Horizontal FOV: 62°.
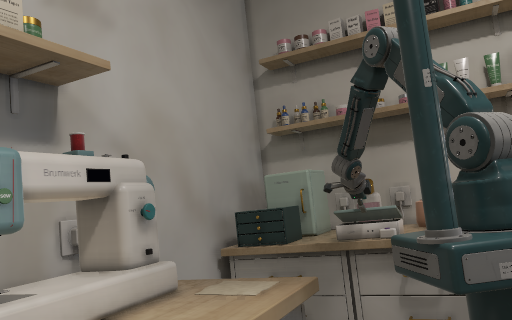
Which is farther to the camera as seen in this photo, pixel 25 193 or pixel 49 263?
pixel 49 263

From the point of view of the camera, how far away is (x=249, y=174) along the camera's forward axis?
1982mm

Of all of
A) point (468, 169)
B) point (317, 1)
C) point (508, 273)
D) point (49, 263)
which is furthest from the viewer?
point (317, 1)

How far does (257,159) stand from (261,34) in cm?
63.2

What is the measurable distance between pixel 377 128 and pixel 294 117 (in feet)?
1.232

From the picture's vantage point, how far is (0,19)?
0.804 metres

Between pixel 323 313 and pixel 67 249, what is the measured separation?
0.862 m

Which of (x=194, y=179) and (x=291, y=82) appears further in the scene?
(x=291, y=82)

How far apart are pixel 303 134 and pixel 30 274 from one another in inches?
53.46

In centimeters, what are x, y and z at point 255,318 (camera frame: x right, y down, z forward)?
(-0.1, 21.7, 58.9)

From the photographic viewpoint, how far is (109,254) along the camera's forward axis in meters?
0.783

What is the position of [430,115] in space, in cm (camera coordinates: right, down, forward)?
(30.3, -7.7, 74.7)

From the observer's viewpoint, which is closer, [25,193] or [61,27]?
[25,193]

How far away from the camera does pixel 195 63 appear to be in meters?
1.692

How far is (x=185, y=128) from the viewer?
1.566 metres

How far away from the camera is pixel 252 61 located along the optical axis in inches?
85.47

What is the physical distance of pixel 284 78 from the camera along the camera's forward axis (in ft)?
6.856

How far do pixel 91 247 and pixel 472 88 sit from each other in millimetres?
816

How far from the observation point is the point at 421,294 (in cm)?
132.9

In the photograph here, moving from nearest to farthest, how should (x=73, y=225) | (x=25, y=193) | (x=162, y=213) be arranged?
1. (x=25, y=193)
2. (x=73, y=225)
3. (x=162, y=213)

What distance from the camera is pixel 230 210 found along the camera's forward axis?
177.8 centimetres

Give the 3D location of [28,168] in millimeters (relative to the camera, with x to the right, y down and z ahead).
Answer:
(-337, 13, 637)

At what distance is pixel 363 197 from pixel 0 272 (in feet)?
3.208
